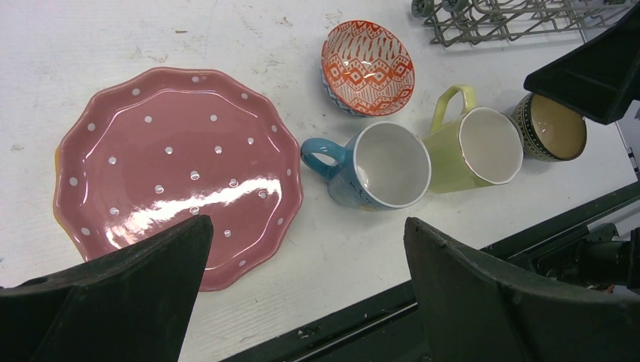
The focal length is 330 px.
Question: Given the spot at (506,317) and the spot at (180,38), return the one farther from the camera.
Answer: the spot at (180,38)

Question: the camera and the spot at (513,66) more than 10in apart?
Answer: yes

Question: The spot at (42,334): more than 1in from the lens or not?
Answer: yes

